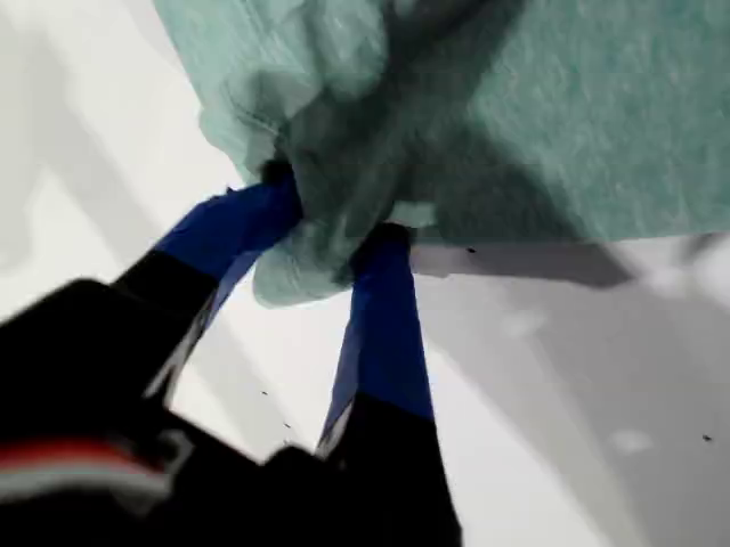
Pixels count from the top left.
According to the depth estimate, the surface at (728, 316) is 11.1 cm from the camera.
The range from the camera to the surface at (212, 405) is 22.6 cm.
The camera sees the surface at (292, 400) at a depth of 19.8 cm.
